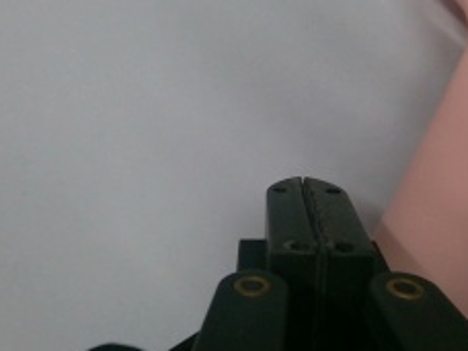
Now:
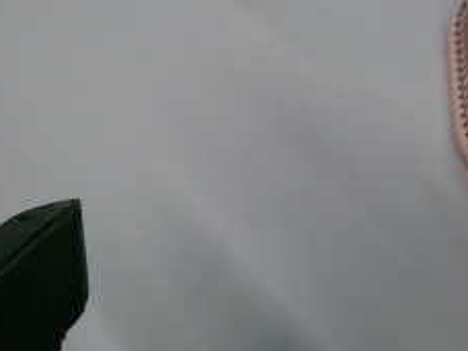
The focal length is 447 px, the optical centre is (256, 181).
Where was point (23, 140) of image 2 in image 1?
out of view
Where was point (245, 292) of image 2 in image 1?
[177, 176]
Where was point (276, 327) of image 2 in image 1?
[211, 214]
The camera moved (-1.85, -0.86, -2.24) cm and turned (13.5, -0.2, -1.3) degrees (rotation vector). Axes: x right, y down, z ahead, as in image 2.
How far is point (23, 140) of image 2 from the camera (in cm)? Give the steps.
In image 1: out of view, so can't triangulate
Estimated depth ≈ 18.4 cm
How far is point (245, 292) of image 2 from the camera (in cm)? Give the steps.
In image 1: (177, 176)
Lens distortion: small
Corrected for the turn = (177, 176) rotated by (-13.5, 0.2, 1.3) degrees = (176, 281)
Parallax in x = 176 - 245 = -69 px
Pixels from centre = 176 - 256 = -80 px
Depth = (focal length · move right - pixels from centre · move ahead) / parallax = (447 · (-1.85) - (-80) · (-2.24)) / (-69) = (-826.95 - 179.2) / (-69) = -1006.15 / (-69) = 14.6 cm
